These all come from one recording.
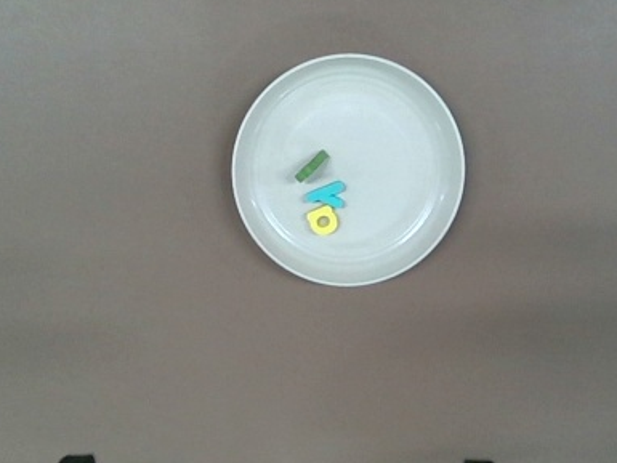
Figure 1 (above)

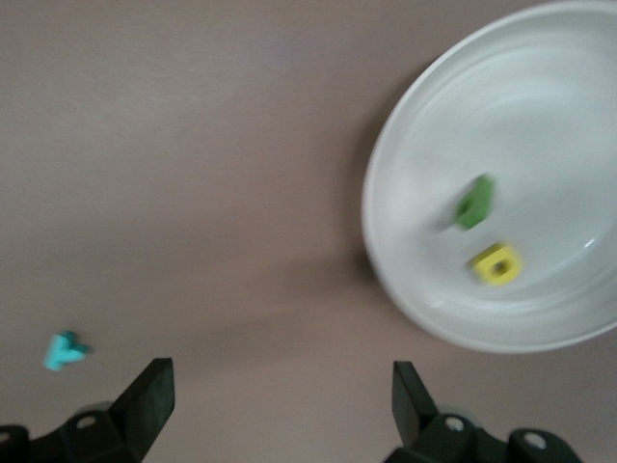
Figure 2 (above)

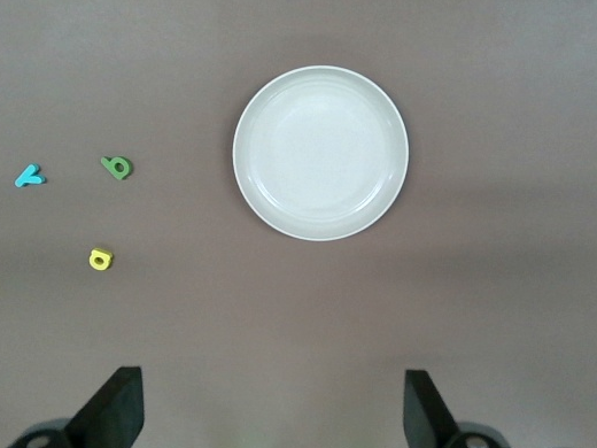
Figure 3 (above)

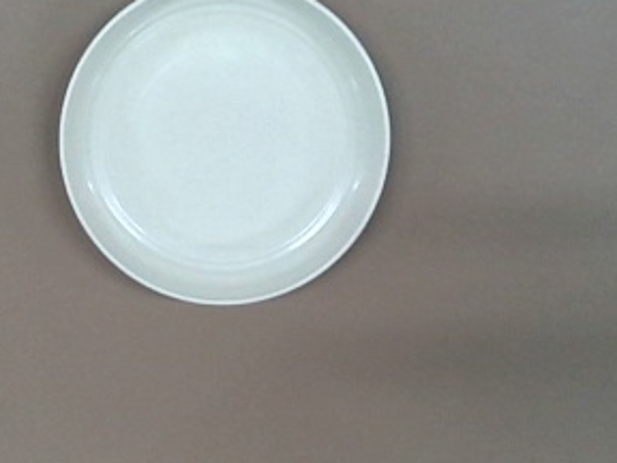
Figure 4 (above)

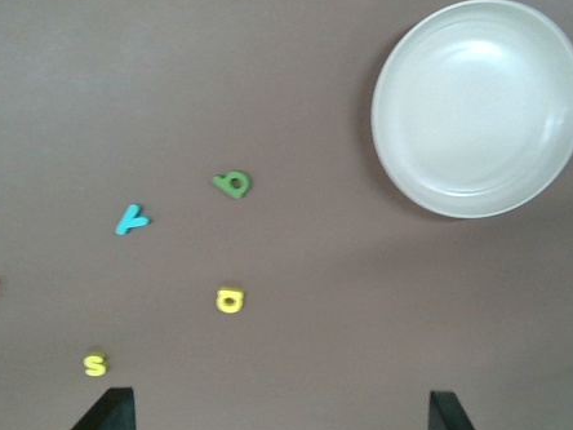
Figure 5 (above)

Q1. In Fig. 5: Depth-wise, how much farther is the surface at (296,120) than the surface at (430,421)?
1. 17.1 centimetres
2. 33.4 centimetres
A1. 2. 33.4 centimetres

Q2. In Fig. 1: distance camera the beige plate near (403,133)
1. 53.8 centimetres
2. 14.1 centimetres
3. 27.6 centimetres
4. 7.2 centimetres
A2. 1. 53.8 centimetres

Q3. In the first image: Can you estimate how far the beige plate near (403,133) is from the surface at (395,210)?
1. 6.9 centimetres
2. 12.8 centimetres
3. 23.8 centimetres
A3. 1. 6.9 centimetres

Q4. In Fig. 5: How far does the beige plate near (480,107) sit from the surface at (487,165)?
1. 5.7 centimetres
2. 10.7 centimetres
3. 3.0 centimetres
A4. 1. 5.7 centimetres

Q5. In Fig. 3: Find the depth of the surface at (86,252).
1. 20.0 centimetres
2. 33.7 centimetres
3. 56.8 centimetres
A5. 3. 56.8 centimetres

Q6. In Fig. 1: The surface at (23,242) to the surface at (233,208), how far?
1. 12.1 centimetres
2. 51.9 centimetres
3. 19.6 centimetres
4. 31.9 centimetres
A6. 3. 19.6 centimetres

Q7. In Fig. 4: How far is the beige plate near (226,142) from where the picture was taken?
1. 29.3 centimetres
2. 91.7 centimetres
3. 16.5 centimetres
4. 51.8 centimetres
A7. 4. 51.8 centimetres

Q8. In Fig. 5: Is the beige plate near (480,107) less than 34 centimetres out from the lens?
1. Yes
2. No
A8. 2. No

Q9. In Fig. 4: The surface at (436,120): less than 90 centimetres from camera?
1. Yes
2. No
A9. 1. Yes

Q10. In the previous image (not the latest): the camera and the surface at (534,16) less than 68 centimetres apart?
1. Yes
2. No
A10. 1. Yes

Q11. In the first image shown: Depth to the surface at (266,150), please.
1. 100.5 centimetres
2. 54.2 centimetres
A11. 2. 54.2 centimetres

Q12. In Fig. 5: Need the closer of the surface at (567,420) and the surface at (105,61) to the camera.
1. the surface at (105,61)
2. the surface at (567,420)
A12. 1. the surface at (105,61)

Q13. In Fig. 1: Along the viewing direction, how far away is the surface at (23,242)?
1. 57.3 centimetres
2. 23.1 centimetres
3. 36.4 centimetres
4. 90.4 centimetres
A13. 1. 57.3 centimetres

